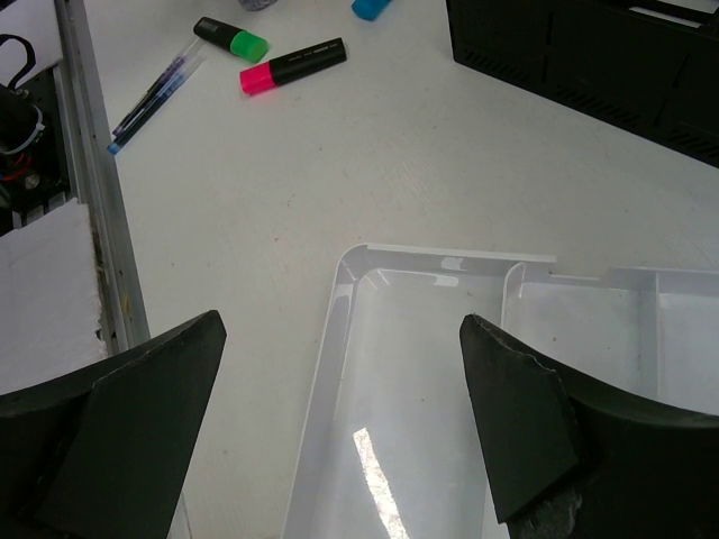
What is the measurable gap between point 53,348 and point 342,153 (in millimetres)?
314

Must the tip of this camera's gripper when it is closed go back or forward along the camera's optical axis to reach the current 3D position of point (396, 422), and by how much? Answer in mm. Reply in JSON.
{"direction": "forward", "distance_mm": 136}

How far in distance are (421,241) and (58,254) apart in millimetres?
365

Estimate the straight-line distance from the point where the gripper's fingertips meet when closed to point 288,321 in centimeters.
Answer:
19.4

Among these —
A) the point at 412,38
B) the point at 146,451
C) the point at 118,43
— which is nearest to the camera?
the point at 146,451

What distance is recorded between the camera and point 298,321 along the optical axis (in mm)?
335

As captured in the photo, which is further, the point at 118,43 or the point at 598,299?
the point at 118,43

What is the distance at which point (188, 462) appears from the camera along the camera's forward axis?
0.12 metres

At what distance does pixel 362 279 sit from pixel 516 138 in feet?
0.52

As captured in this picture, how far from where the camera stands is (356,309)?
0.32m

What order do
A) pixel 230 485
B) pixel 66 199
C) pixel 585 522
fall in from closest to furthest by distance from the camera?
pixel 585 522, pixel 230 485, pixel 66 199

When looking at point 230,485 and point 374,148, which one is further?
point 374,148

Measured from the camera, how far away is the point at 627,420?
0.06 meters

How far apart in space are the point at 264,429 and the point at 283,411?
0.02 m

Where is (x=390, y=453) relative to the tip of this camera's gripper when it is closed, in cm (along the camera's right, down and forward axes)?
(2.6, 9.7, 13.1)

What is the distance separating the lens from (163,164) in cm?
43.7

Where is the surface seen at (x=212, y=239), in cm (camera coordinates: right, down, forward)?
(-12.9, -3.2, 38.6)

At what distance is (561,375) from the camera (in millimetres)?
92

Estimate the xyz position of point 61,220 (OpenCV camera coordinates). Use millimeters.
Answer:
(-311, -58, 453)

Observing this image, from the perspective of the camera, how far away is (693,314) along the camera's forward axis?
0.26 m

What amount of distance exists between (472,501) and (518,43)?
1.003ft

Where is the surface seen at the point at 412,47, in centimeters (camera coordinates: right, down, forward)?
(4.8, -20.5, 39.2)

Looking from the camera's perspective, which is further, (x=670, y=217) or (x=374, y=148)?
(x=374, y=148)

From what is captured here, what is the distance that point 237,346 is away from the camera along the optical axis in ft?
1.12

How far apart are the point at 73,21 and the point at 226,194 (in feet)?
1.44

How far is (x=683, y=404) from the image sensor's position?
0.24 m

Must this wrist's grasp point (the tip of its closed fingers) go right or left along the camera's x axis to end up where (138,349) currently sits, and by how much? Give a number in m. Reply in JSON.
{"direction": "left", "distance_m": 0.048}
